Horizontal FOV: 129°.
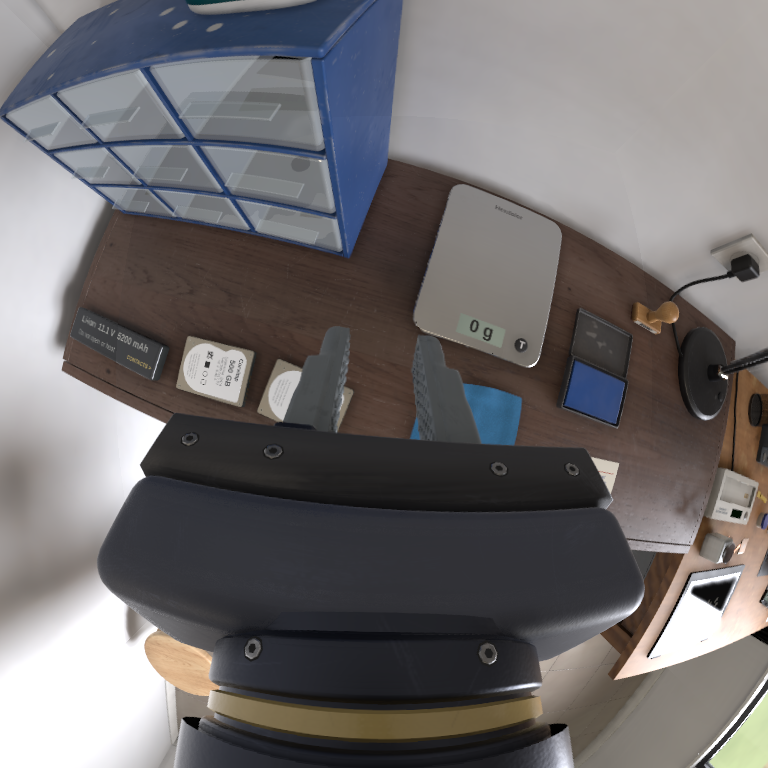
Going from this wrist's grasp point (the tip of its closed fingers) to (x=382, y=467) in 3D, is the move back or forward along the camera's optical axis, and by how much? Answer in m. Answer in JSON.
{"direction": "back", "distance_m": 0.092}

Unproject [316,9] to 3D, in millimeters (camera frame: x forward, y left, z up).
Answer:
(109, 39, 218)

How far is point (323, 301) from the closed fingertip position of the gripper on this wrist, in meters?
0.27

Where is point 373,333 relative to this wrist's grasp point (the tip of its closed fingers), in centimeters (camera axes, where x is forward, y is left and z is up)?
(24.5, 1.2, 4.4)

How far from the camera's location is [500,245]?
0.40 m

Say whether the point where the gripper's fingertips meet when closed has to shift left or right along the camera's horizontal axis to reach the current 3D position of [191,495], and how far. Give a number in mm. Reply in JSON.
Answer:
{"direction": "left", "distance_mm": 36}

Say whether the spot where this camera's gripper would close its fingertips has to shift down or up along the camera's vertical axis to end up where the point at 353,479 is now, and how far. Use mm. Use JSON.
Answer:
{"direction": "down", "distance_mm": 36}

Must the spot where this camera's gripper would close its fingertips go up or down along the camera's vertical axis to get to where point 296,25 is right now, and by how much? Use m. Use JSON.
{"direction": "up", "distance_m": 0.180}

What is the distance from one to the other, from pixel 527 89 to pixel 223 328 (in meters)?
0.45

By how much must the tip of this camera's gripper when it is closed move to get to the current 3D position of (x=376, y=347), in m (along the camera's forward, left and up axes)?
(0.244, 0.008, 0.027)

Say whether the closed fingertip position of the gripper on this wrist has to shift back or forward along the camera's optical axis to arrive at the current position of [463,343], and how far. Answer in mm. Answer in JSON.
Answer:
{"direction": "forward", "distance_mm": 231}

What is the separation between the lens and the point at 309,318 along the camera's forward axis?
40.5 centimetres

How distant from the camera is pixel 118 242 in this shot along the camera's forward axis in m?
0.39

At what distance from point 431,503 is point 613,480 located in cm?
50.2

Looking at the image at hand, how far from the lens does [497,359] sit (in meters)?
0.41

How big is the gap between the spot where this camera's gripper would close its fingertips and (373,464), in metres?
0.10

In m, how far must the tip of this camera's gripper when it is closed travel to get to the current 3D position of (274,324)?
0.28

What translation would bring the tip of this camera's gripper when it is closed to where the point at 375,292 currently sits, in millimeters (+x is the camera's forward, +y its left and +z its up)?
(246, 9, 96)

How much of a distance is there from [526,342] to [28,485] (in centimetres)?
88.8

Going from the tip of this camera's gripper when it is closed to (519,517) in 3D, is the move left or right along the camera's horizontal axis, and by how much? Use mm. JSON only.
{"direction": "right", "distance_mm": 28}
